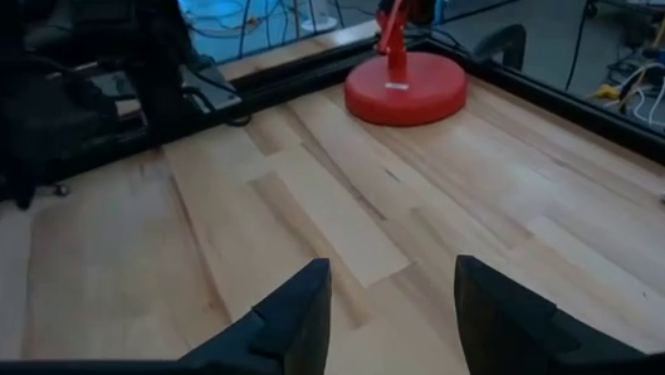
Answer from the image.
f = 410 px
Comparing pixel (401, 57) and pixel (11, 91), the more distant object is pixel (401, 57).
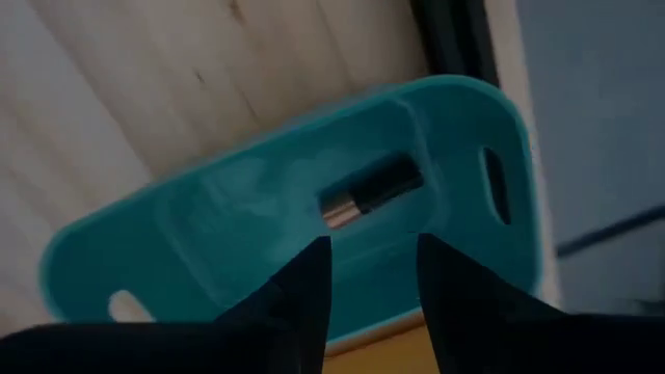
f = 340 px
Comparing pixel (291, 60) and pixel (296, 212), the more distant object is pixel (296, 212).
